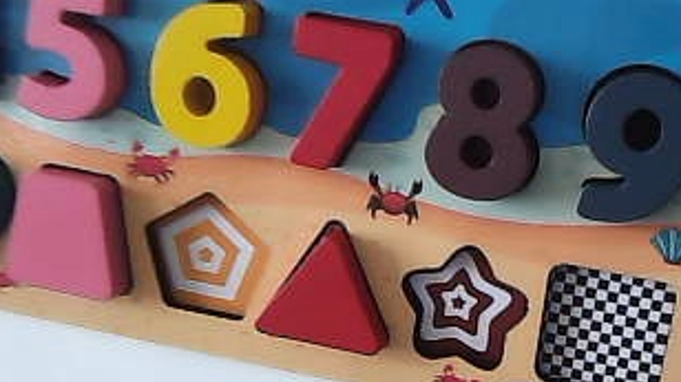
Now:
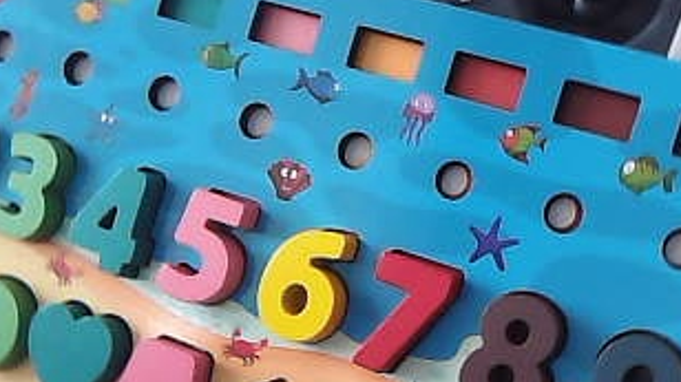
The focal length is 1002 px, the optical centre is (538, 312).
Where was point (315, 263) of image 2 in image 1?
[213, 47]
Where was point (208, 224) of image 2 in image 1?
[64, 16]
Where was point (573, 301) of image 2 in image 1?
[545, 43]
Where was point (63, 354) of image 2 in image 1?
out of view
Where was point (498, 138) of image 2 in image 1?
out of view
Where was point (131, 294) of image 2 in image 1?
out of view
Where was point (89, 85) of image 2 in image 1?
out of view
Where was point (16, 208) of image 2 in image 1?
out of view
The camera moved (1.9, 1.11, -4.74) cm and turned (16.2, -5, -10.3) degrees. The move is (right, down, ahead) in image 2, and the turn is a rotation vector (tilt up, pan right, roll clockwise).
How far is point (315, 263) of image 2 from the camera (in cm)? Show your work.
Same point in image 1: (213, 47)
Lens distortion: small
Without the rotation = (213, 47) rotated by (-16.2, 5, 10.3) degrees = (342, 295)
Disparity in y = 295 - 263 = 32 px
Pixels from centre = 295 - 312 = -17 px
Depth = (focal length * move down - pixels from centre * move ahead) / disparity = (1002 * 1.11 - (-17) * (-4.74)) / 32 = (1112.22 - 80.58) / 32 = 1031.64 / 32 = 32.2 cm
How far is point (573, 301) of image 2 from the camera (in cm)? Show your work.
Same point in image 1: (545, 43)
Lens distortion: small
Without the rotation = (545, 43) rotated by (-16.2, 5, 10.3) degrees = (653, 344)
Disparity in x = 653 - 573 = 80 px
Pixels from centre = 653 - 538 = 115 px
Depth = (focal length * move right - pixels from centre * move ahead) / disparity = (1002 * 1.9 - 115 * (-4.74)) / 80 = (1903.8 - (-545.1)) / 80 = 2448.9 / 80 = 30.6 cm
